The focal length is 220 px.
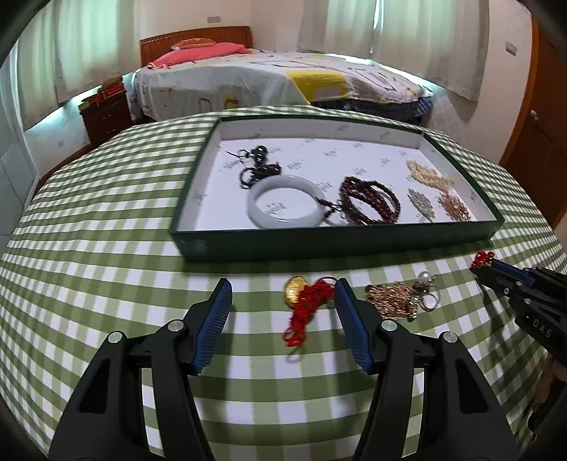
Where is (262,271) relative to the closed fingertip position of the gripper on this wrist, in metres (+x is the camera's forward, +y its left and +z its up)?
(0.020, 0.015, 0.005)

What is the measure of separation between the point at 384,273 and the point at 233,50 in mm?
2260

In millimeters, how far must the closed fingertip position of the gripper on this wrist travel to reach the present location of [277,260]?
29

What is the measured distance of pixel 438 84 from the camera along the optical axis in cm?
101.6

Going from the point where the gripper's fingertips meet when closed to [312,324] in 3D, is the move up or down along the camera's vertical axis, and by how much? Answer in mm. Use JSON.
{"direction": "down", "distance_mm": 24}

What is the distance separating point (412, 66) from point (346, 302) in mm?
1782

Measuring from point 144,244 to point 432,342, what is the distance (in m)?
0.207

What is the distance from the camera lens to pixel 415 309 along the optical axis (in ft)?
0.418

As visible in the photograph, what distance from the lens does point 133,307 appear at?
0.123m

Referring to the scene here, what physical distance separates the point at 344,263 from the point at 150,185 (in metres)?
0.221

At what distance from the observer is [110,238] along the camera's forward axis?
6.39 inches

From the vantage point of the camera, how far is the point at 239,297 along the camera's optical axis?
0.449 ft

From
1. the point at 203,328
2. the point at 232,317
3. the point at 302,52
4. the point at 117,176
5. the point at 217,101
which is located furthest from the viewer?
the point at 302,52

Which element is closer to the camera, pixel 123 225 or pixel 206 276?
pixel 206 276

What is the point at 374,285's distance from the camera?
14.3 centimetres

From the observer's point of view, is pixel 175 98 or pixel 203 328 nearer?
pixel 203 328

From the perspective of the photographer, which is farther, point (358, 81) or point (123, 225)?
point (358, 81)

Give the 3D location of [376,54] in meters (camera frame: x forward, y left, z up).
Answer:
(1.209, -0.741, 1.387)

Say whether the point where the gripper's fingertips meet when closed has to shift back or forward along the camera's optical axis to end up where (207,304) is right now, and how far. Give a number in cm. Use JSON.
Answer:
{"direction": "back", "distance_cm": 4.0}

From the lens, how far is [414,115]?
109.6 cm

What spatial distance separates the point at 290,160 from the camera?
25.0 cm

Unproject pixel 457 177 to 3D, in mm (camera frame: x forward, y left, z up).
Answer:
(230, -244, 73)

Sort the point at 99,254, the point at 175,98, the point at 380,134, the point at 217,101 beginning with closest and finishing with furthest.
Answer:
the point at 99,254 → the point at 380,134 → the point at 217,101 → the point at 175,98

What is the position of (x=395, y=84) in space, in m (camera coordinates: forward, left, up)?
(0.886, -0.606, 0.784)

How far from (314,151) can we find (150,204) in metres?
0.203

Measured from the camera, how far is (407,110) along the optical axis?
3.184 feet

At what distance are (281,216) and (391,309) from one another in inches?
4.49
